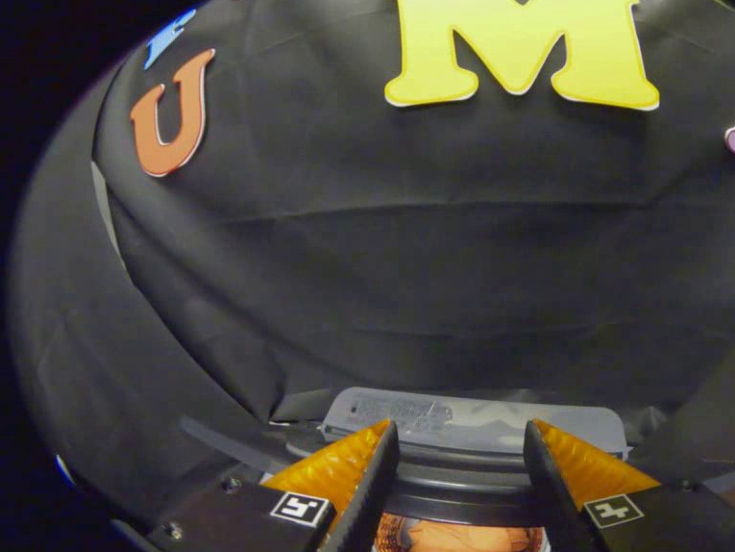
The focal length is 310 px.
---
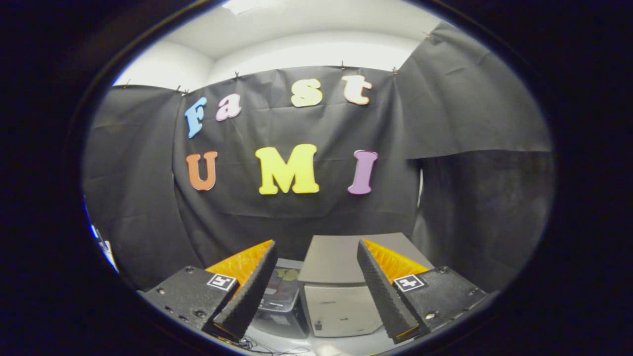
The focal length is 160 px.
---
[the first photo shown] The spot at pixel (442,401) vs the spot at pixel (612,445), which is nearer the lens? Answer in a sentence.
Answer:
Of the spot at pixel (442,401) and the spot at pixel (612,445), the lower depth value goes to the spot at pixel (612,445).
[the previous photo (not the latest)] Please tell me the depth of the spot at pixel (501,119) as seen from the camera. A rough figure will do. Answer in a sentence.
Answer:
Judging by eye, the spot at pixel (501,119) is 32 centimetres from the camera.
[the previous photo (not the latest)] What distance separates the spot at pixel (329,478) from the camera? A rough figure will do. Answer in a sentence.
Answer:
Relative to the camera, the spot at pixel (329,478) sits at a depth of 9 centimetres.
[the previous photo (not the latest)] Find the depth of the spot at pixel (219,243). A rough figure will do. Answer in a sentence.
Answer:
The spot at pixel (219,243) sits 61 centimetres from the camera.
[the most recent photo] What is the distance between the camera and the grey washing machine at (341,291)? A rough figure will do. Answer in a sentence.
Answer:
Judging by eye, the grey washing machine at (341,291) is 29 centimetres from the camera.
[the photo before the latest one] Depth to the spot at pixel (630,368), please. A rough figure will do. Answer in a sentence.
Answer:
The distance between the lens and the spot at pixel (630,368) is 53 centimetres.
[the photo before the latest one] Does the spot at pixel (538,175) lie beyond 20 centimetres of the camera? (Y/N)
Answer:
Y
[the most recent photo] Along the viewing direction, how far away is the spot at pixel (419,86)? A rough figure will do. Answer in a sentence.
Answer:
Along the camera's viewing axis, the spot at pixel (419,86) is 55 centimetres out.
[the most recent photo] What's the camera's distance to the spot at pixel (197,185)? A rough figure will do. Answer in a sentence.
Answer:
Judging by eye, the spot at pixel (197,185) is 90 centimetres from the camera.
